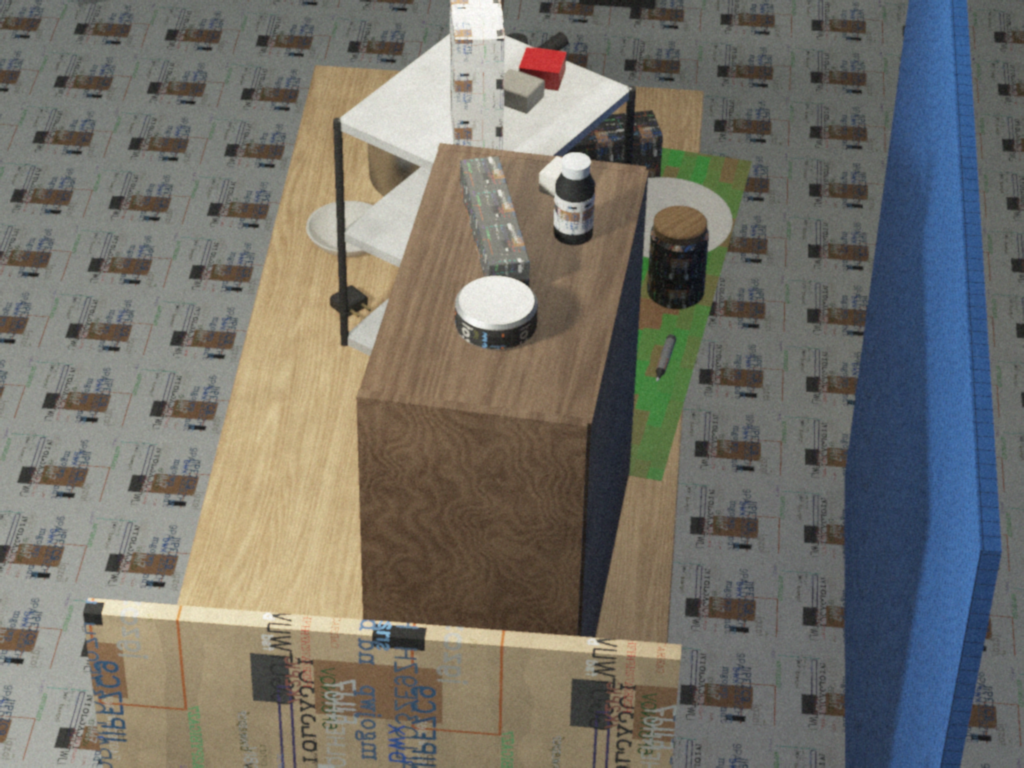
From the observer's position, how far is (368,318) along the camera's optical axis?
3.494 metres

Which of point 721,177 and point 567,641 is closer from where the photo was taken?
point 567,641

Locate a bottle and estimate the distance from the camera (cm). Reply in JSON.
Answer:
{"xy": [574, 201], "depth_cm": 285.9}

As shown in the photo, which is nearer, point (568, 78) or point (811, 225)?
point (568, 78)

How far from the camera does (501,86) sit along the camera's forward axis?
10.240 ft

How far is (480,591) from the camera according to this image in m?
2.864

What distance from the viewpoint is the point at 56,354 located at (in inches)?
180.99

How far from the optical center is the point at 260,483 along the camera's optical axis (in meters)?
3.279

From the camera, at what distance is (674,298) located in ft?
11.544

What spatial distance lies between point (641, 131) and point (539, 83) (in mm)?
458

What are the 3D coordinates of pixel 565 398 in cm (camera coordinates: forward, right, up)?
(271.3, 5.4, -1.5)

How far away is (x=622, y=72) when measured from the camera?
5251mm

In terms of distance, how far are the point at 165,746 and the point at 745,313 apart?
83.99 inches

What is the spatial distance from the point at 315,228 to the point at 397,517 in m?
0.898

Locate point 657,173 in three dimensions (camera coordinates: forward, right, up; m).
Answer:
(3.729, 0.201, 0.291)

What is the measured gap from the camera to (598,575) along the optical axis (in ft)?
9.920

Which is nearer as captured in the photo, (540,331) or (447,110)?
(540,331)

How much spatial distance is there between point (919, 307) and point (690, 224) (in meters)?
0.348
